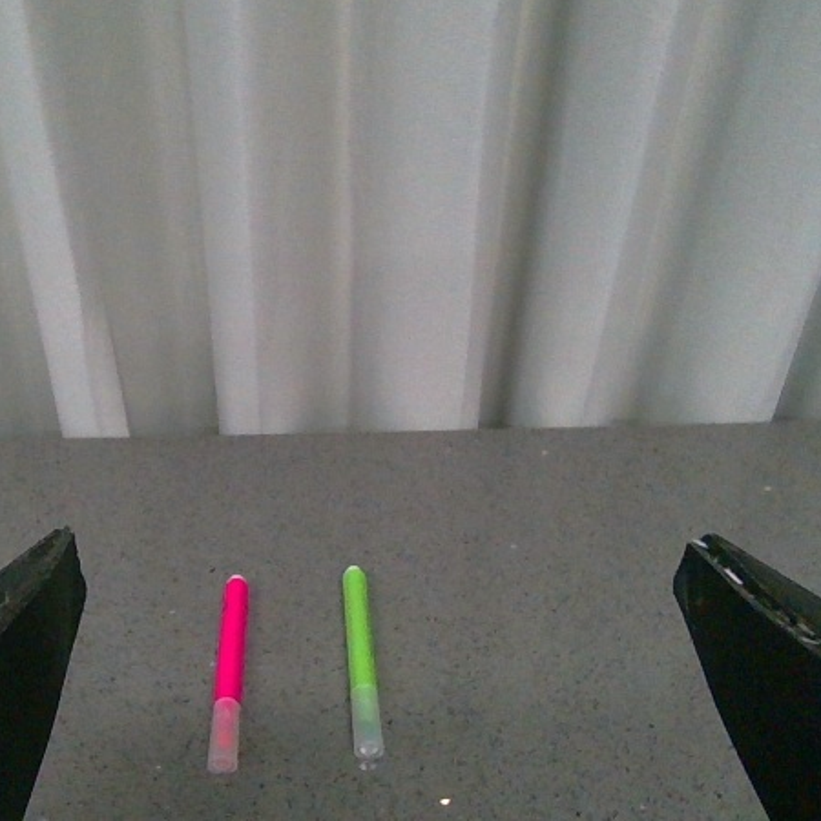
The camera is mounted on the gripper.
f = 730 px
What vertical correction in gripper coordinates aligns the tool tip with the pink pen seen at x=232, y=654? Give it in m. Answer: 0.28 down
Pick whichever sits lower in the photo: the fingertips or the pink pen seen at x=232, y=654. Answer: the pink pen seen at x=232, y=654
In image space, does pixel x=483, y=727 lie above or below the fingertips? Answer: below
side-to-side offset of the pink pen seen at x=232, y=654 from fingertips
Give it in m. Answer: 0.05 to the left
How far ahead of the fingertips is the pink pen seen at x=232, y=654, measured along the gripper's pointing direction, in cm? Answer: 22
